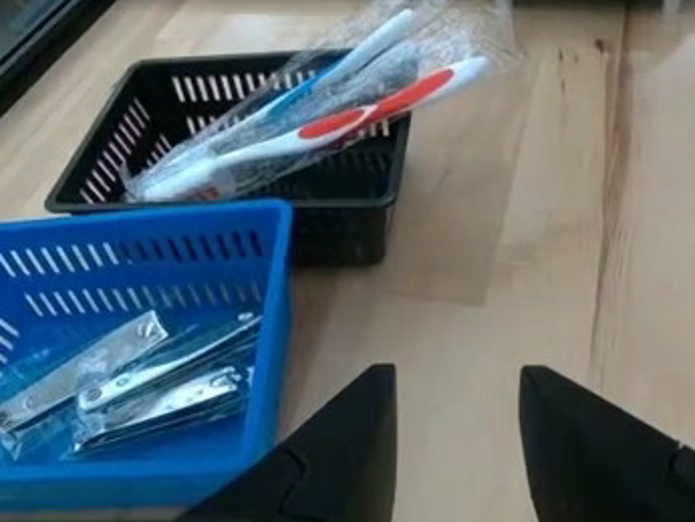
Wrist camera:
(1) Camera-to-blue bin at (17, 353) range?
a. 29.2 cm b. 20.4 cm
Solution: a. 29.2 cm
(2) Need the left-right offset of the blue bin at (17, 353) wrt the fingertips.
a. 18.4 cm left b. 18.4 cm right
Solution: a. 18.4 cm left
